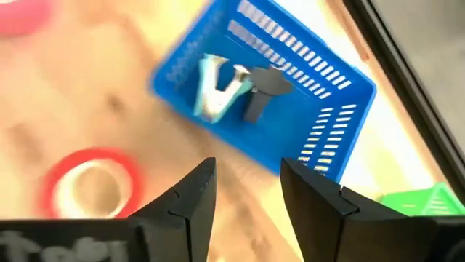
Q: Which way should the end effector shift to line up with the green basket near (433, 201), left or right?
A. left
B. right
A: B
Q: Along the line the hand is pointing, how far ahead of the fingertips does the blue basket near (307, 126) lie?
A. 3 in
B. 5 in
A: B
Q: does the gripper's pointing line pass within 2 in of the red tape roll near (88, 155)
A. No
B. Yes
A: A
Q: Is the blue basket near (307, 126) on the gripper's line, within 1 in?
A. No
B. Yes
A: A
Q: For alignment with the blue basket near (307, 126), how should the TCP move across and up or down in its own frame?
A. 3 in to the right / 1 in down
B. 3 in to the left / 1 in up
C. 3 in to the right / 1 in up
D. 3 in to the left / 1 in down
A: A
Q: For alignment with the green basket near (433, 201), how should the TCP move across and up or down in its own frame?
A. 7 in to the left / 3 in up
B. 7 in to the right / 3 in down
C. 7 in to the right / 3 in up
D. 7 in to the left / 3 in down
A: B
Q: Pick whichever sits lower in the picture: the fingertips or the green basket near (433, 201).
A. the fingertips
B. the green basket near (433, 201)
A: B
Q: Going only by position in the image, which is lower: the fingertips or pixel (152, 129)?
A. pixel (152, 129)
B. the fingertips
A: B
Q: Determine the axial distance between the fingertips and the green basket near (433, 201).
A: 3 in.
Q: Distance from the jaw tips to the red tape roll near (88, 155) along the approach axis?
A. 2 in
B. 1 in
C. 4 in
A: A
